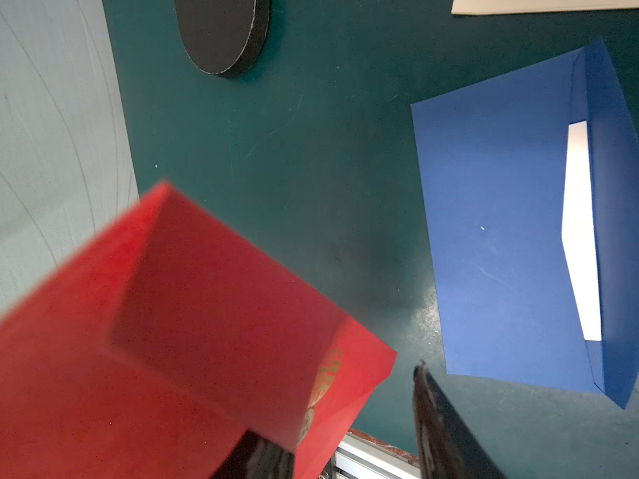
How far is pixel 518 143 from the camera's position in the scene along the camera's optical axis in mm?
171

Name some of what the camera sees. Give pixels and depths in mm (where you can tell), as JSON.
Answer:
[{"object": "red envelope", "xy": [167, 331]}, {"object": "blue envelope", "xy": [499, 229], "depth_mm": 187}, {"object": "gold emblem", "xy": [328, 374]}]

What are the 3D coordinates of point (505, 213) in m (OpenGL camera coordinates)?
(0.138, 0.018, -0.183)

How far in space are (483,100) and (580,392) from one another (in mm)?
211

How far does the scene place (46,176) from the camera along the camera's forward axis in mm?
397

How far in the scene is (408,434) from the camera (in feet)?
0.875

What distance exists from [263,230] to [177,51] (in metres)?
0.235

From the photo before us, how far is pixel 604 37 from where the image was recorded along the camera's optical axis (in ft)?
0.455

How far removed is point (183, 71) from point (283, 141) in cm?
17.8

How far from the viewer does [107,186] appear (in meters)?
0.444

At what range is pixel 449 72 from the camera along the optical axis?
0.188 metres

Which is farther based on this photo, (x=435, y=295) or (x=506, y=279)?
(x=435, y=295)

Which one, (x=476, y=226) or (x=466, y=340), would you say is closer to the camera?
(x=476, y=226)

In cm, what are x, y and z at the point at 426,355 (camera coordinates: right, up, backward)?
(10.0, -9.9, -23.9)

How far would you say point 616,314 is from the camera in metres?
0.148

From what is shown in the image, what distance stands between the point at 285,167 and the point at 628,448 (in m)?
0.350

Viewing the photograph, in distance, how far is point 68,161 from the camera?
41.0 centimetres

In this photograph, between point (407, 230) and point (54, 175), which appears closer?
point (407, 230)
